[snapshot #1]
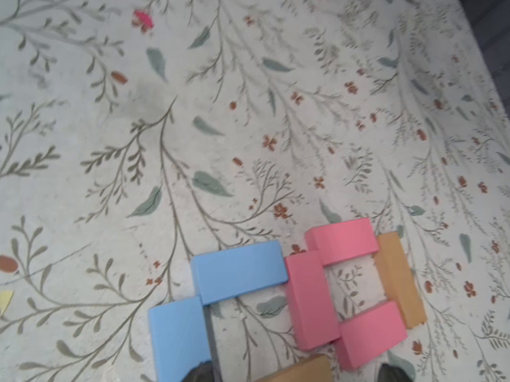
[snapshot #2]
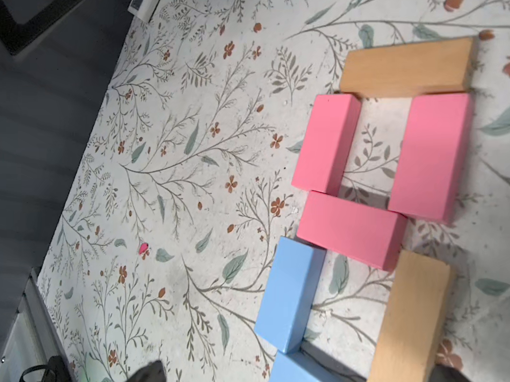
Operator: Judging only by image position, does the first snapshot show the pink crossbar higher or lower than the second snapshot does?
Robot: lower
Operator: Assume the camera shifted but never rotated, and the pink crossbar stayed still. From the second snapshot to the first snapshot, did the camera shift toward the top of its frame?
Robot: yes
